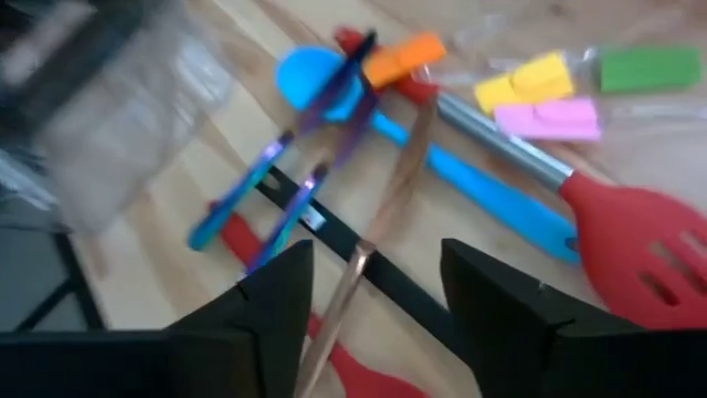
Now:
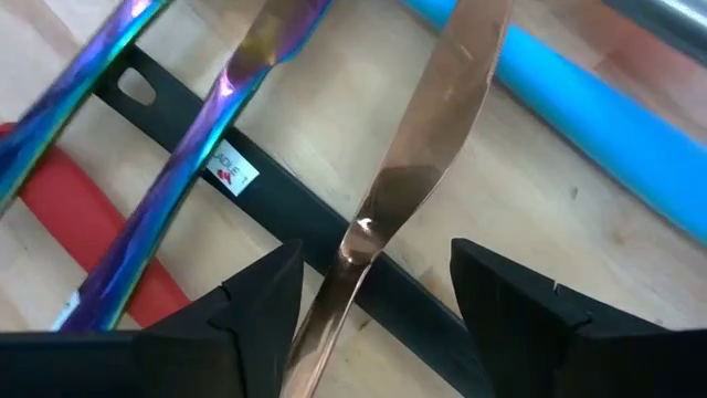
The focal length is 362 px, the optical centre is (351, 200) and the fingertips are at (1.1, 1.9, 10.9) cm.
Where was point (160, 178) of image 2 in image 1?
[278, 223]
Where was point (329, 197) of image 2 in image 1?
[358, 230]
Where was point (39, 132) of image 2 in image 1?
[230, 204]
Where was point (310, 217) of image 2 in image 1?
[349, 240]
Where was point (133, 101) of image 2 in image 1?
[270, 188]
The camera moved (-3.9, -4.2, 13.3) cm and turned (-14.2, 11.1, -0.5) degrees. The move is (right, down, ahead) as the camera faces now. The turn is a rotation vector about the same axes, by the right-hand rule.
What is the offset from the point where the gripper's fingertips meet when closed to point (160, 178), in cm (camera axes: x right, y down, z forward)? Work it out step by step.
In image 1: (278, 223)
Lens distortion: small
Without the rotation = (278, 223) rotated by (14.2, -11.1, 0.5) degrees = (199, 130)
Parallax in y = 130 - 178 = -48 px
Pixels from centre = 130 - 200 = -70 px
Depth = (focal length * move down - pixels from centre * move ahead) / parallax = (362 * (-4.2) - (-70) * 13.3) / (-48) = (-1520.4 - (-931)) / (-48) = -589.4 / (-48) = 12.3 cm
Right of the camera = (x - centre x) * depth / focal length = (160 - 351) * 12.3 / 362 = -6.5 cm
Down from the camera = (y - centre y) * depth / focal length = (178 - 200) * 12.3 / 362 = -0.7 cm
From the fingertips = (right, down, depth) - fingertips = (-6.5, -0.7, 12.3) - (1.1, 1.9, 10.9) = (-7.6, -2.6, 1.4) cm
Is that point where the fingertips would close? no
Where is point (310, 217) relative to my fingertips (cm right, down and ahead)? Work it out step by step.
In image 1: (349, 240)
Lens distortion: small
Without the rotation = (349, 240) rotated by (14.2, -11.1, 0.5) degrees = (277, 149)
Parallax in y = 149 - 217 = -68 px
Pixels from centre = 149 - 200 = -51 px
Depth = (focal length * move down - pixels from centre * move ahead) / parallax = (362 * (-4.2) - (-51) * 13.3) / (-68) = (-1520.4 - (-678.3)) / (-68) = -842.1 / (-68) = 12.4 cm
Right of the camera = (x - centre x) * depth / focal length = (310 - 351) * 12.4 / 362 = -1.4 cm
Down from the camera = (y - centre y) * depth / focal length = (217 - 200) * 12.4 / 362 = 0.6 cm
From the fingertips = (right, down, depth) - fingertips = (-1.4, 0.6, 12.4) - (1.1, 1.9, 10.9) = (-2.5, -1.3, 1.5) cm
Is that point where the fingertips would close? no
